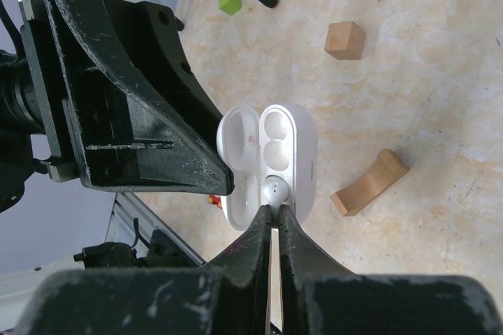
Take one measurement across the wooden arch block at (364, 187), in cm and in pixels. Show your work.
Real size: about 7.6 cm
Opposite edges: (339, 210), (398, 157)
Size in pixels = sqrt((398 - 339)^2 + (210 - 157)^2) = 79 px
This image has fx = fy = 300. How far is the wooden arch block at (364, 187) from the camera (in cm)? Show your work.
Depth = focal length * real size / size in pixels = 300 * 7.6 / 79 = 28.9 cm
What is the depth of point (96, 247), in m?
0.413
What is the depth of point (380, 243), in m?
0.300
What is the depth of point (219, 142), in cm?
14.1
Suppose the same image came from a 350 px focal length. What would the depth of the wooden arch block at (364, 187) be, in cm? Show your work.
Depth = focal length * real size / size in pixels = 350 * 7.6 / 79 = 33.7 cm
